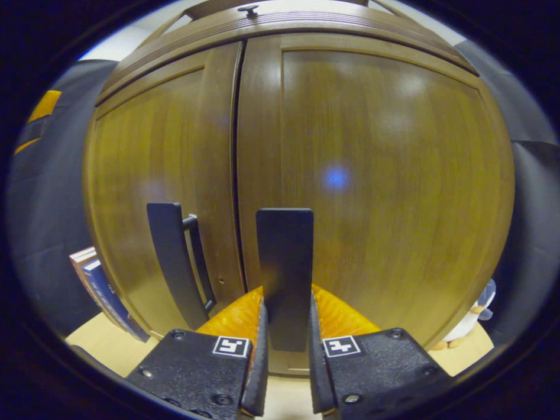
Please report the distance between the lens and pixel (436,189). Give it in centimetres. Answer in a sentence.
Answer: From the lens, pixel (436,189) is about 10.4 centimetres away.
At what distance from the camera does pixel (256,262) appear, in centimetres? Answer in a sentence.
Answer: Relative to the camera, pixel (256,262) sits at a depth of 14.2 centimetres.
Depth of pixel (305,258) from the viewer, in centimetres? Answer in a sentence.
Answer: Pixel (305,258) is at a depth of 9.5 centimetres.
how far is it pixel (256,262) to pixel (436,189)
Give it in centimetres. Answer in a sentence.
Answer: Between pixel (256,262) and pixel (436,189), the distance is 15.5 centimetres.
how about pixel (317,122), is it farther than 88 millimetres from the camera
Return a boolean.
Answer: true
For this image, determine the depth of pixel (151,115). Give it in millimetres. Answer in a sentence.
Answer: Measured from the camera, pixel (151,115) is 123 millimetres away.
